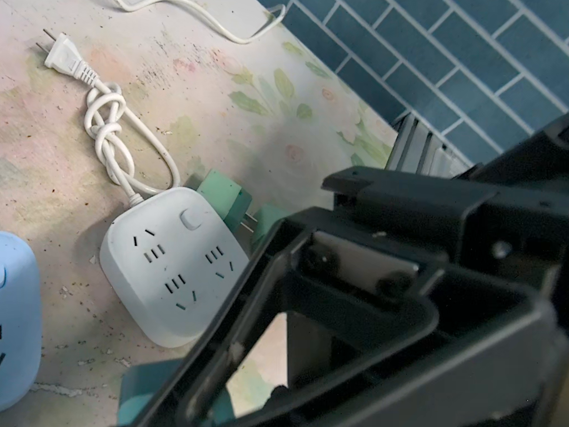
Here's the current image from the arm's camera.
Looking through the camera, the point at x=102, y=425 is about 20.1 cm away.
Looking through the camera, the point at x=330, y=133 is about 51.9 cm away.
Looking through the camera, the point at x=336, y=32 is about 65.8 cm away.
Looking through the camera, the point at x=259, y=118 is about 44.3 cm away.
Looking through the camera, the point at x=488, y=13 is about 59.7 cm away.
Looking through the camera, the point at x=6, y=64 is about 27.2 cm away.
